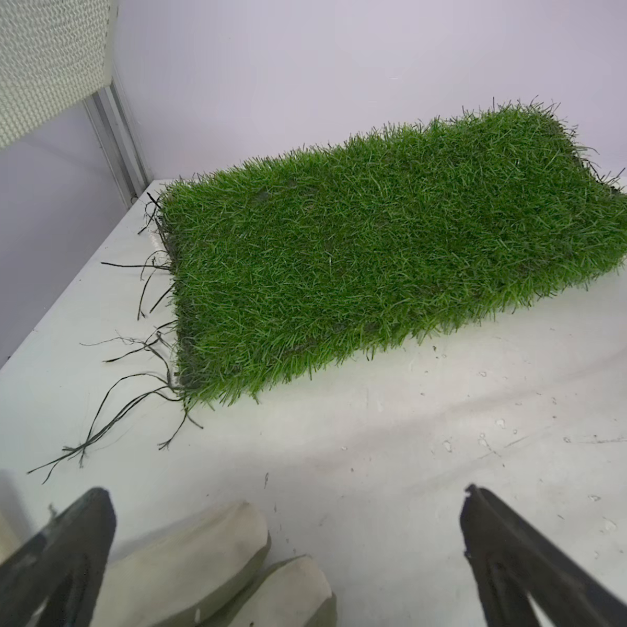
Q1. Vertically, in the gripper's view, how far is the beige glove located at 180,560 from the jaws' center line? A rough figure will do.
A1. down 0.06 metres

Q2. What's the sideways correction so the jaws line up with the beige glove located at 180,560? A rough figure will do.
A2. left 0.05 metres

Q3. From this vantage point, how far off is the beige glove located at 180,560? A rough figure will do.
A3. about 0.14 metres

